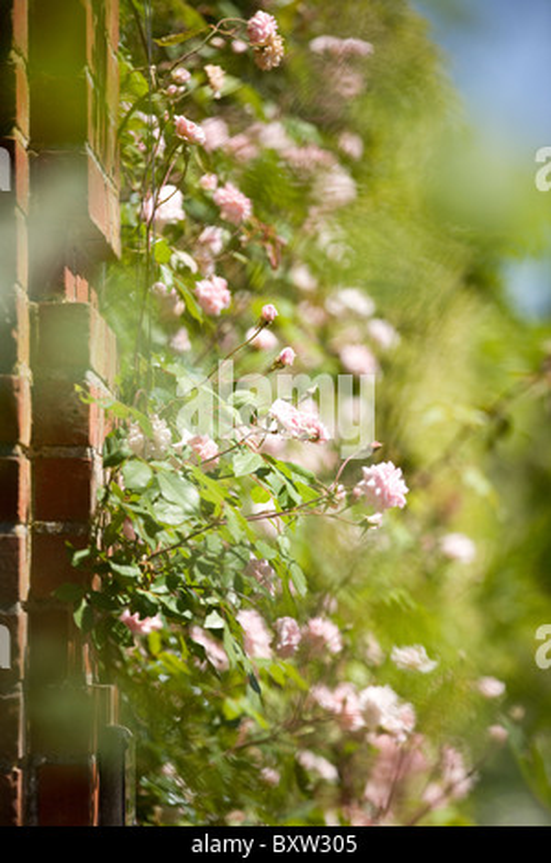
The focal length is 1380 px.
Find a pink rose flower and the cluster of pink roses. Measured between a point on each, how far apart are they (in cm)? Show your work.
Pink rose flower: pixel (298, 423), depth ≈ 113.1 cm
Cluster of pink roses: pixel (265, 41), depth ≈ 121.4 cm
Gap in the image plane ≈ 33.8 cm
Depth gap = 121.4 - 113.1 = 8.3 cm
Total distance = √(gap in the image plane² + depth gap²) = √(33.8² + 8.3²) = 34.8 cm
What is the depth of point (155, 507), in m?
1.05
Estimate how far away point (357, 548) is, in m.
1.61
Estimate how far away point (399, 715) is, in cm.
154.1
